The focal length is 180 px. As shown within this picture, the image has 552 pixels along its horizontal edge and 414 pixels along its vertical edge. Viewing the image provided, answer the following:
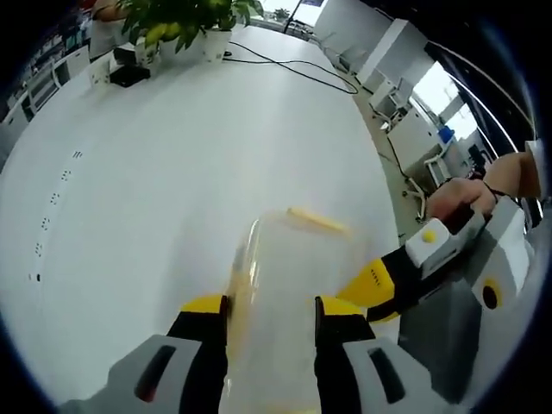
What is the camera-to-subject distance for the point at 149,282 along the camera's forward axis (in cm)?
14.7

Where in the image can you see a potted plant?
[185,17]

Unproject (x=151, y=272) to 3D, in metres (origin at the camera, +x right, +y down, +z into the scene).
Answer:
(-0.125, 0.060, 0.152)

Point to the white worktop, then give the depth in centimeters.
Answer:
(172, 172), 20.4 centimeters

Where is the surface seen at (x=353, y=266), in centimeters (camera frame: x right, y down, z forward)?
(11.4, 7.4, 23.1)

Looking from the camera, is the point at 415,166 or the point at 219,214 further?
the point at 415,166

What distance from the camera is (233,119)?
0.900ft

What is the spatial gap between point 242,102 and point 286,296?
1.106 feet

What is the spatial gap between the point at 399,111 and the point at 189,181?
3.219 m

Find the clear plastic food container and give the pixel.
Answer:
(290, 285)

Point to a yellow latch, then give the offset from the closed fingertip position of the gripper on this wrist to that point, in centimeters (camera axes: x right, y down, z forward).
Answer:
[319, 222], offset (6.6, -3.9, 11.5)

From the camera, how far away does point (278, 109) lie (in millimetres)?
325

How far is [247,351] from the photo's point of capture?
0.150 m

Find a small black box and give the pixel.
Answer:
(129, 77)

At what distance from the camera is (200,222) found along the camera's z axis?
0.192 m

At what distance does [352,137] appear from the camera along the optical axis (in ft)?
1.219

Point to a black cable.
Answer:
[278, 63]

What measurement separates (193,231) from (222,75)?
1.270ft

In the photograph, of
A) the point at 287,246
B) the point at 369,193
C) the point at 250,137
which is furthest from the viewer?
the point at 369,193

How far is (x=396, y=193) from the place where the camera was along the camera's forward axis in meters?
1.789

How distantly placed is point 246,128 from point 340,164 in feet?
0.582

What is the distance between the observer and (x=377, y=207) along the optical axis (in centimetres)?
29.8

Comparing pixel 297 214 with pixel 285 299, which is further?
pixel 297 214
